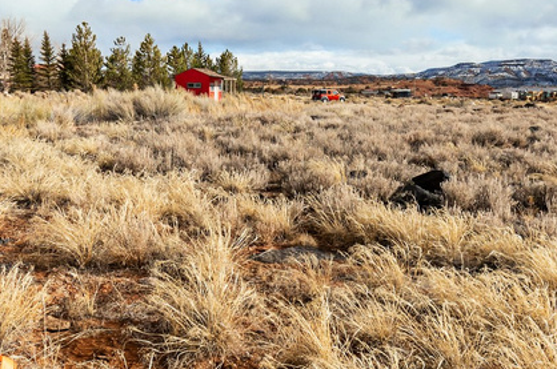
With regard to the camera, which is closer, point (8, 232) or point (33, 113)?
point (8, 232)

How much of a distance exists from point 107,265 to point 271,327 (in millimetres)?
1849

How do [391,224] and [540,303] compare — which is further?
[391,224]

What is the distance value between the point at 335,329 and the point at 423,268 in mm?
1331

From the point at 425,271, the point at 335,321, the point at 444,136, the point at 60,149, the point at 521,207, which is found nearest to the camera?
the point at 335,321

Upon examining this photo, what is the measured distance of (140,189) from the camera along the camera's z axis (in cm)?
679

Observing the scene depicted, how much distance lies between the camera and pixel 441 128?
14.1m

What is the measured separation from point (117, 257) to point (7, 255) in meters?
1.09

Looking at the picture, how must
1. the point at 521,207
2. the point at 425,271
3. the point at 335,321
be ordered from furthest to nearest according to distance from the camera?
1. the point at 521,207
2. the point at 425,271
3. the point at 335,321

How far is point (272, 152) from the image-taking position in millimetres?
10008

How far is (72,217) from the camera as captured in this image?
6.31m

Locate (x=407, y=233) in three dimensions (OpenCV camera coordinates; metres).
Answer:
(1.25, 0.46, 5.78)

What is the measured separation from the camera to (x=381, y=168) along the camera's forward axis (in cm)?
880

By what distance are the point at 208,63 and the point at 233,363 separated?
6807 cm

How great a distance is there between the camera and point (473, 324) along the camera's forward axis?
399 centimetres

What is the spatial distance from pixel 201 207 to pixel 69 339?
8.95 ft

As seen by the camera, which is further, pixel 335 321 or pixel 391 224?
pixel 391 224

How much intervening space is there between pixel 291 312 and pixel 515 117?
19627 mm

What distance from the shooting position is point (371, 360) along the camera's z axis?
341cm

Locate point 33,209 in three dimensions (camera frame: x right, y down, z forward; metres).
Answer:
(-2.93, 0.28, 6.81)

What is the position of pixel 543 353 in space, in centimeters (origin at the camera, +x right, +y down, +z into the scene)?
(146, 92, 338)

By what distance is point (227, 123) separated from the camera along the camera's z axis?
14042 millimetres

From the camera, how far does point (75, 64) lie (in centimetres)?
5056
